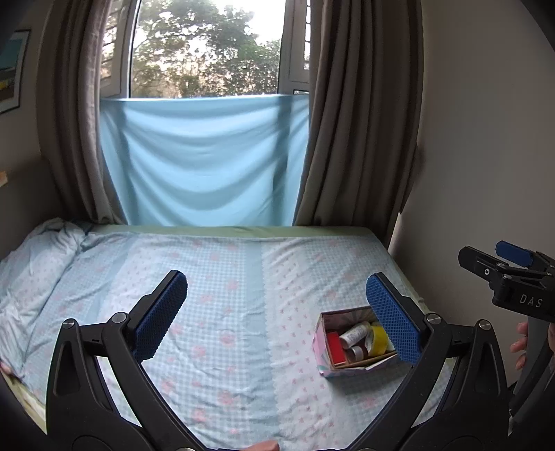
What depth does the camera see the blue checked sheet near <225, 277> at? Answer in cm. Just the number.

75.1

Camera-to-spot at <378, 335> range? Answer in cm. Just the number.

46.3

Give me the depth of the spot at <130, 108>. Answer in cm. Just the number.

86.9

